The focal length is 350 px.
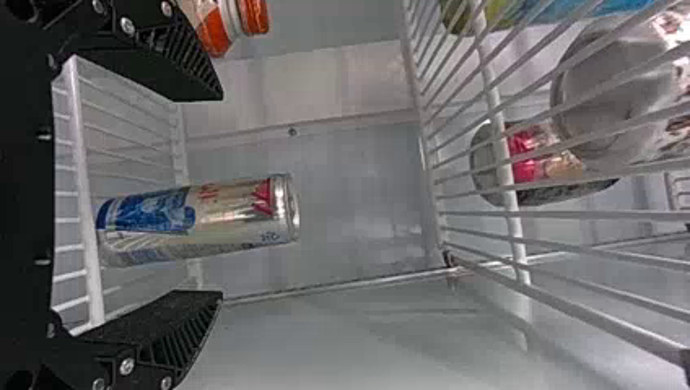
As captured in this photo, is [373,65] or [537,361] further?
[373,65]

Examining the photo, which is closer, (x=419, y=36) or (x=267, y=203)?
(x=267, y=203)

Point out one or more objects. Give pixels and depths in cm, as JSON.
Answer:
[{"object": "can", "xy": [200, 220], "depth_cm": 23.9}]

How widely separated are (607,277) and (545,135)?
137 millimetres

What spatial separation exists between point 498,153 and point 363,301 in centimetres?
17.2

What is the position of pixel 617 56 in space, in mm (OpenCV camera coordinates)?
(102, -53, 134)

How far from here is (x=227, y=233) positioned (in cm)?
24.1

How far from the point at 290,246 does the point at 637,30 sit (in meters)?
0.35

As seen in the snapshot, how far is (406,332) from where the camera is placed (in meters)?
0.23

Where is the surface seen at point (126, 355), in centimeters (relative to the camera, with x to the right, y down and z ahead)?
(-6.8, 4.9, 10.6)

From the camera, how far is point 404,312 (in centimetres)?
26.8

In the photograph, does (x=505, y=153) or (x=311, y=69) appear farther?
(x=311, y=69)

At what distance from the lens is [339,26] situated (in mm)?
425

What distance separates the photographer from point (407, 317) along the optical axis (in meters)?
0.26

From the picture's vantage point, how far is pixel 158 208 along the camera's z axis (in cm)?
24.0

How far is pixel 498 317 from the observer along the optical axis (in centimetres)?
22.8

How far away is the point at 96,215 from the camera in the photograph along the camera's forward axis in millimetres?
241

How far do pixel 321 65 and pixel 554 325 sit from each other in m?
0.34
